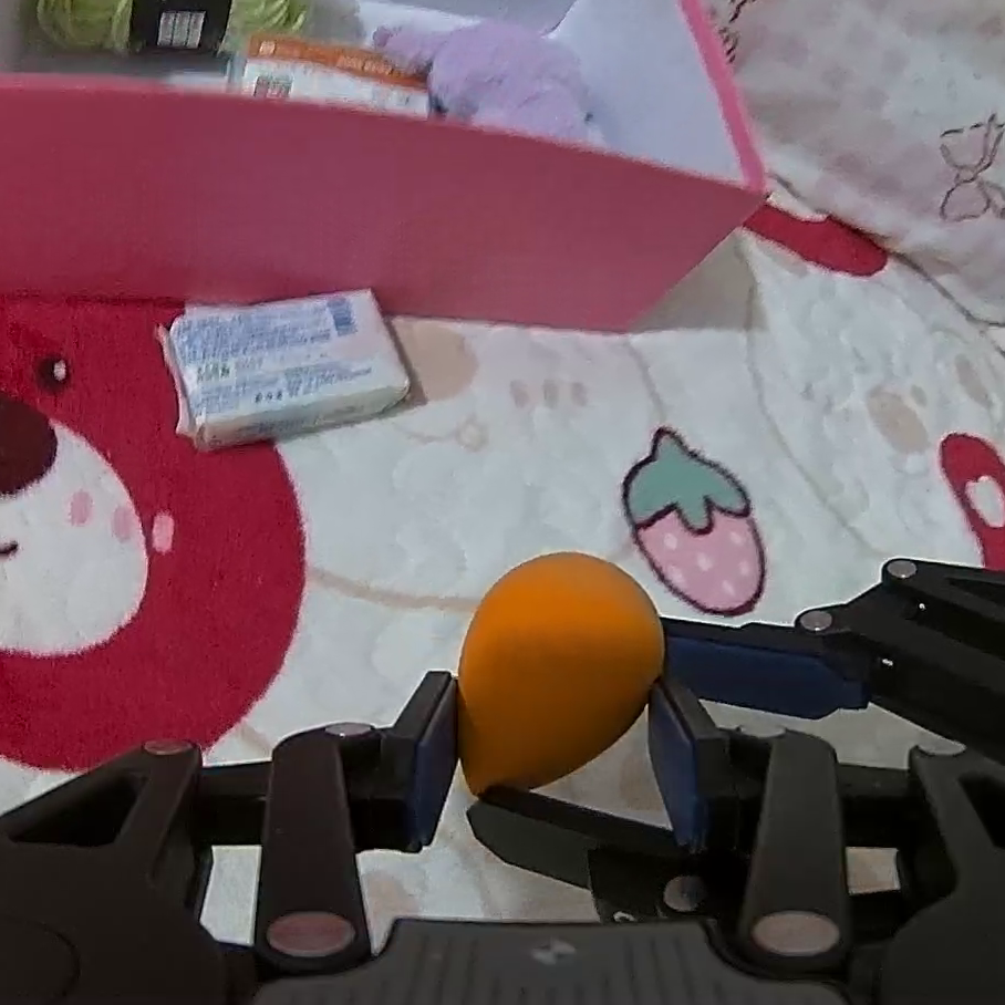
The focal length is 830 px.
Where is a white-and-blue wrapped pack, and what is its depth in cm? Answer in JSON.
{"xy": [290, 368], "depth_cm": 27.0}
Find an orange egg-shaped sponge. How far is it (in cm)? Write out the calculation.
Position in the image: (556, 666)
Edge pixels: (553, 555), (566, 775)
Apparent size = √((566 − 553)² + (775 − 555)²) = 220 px
Physical size ≈ 4.1 cm
Distance = focal length × physical size / apparent size = 830 × 4.1 / 220 = 15.5 cm
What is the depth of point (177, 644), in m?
0.238
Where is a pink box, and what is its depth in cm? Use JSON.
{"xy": [318, 196], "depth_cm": 24.0}
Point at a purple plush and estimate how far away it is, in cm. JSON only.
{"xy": [506, 80], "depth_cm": 31.1}
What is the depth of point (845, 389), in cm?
41.7
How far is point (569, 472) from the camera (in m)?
0.327
